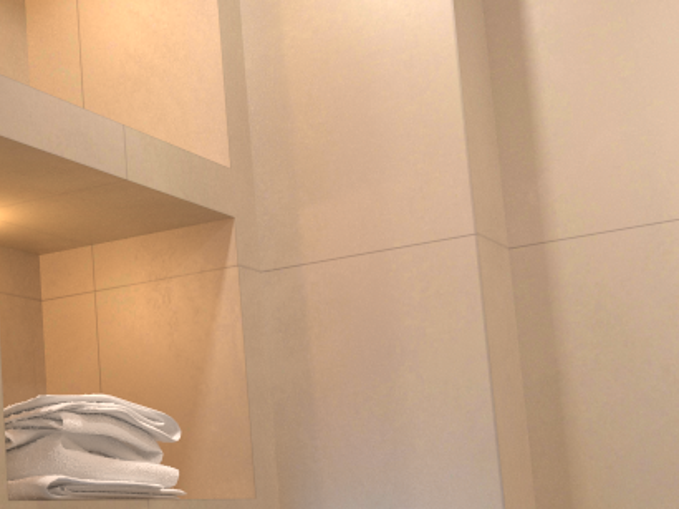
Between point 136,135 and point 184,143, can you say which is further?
point 184,143

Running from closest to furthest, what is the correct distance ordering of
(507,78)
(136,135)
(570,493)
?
(136,135) < (570,493) < (507,78)

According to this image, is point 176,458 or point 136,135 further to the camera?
point 176,458

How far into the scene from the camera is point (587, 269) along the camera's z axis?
2.31m

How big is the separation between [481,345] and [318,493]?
1.15ft

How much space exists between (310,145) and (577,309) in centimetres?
50

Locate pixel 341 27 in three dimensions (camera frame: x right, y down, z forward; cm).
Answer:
(0, -37, 239)

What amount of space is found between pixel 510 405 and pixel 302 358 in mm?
340

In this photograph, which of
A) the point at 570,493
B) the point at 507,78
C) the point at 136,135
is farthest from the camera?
the point at 507,78

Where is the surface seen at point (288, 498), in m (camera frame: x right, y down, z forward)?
(-0.08, 0.38, 2.31)

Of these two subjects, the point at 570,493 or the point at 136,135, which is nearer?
the point at 136,135

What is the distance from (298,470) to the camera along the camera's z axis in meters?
2.31

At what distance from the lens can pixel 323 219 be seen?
2354 millimetres

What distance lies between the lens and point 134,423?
2005 mm

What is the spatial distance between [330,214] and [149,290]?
1.04ft

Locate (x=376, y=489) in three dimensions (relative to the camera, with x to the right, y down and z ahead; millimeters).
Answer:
(57, 362, 2245)

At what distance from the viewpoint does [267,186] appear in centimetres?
241

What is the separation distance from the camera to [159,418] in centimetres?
209

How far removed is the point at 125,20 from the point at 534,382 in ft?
2.97

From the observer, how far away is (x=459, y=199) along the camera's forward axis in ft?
7.41

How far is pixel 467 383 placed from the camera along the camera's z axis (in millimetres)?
2210

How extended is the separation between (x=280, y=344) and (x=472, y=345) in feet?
1.07

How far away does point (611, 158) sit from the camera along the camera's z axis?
2.32 metres
